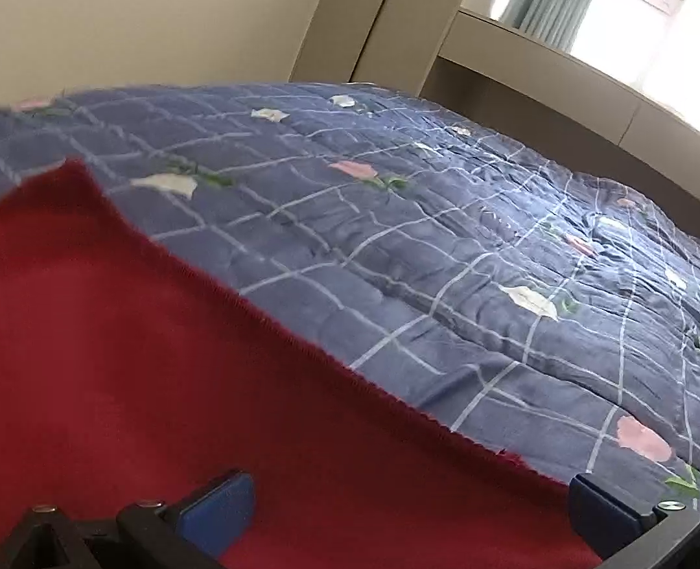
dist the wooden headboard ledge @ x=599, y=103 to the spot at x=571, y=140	25.7 centimetres.
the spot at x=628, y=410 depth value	25.9 centimetres.
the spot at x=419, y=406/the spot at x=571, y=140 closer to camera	The spot at x=419, y=406.
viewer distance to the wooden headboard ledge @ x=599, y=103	137.5 centimetres.
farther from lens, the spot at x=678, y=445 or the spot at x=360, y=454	The spot at x=678, y=445.
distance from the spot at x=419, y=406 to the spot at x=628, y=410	14.8 centimetres.
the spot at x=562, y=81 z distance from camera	141.7 centimetres.
